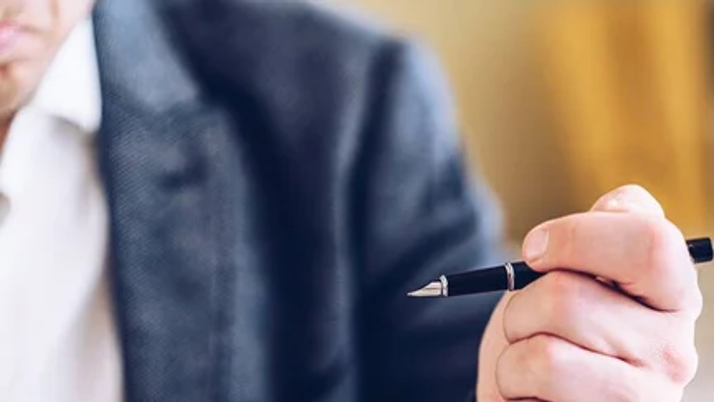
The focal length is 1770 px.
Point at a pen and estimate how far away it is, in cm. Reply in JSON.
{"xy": [523, 277], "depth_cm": 69.8}
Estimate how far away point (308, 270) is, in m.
1.006
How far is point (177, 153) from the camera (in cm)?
94.7
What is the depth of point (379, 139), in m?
1.026
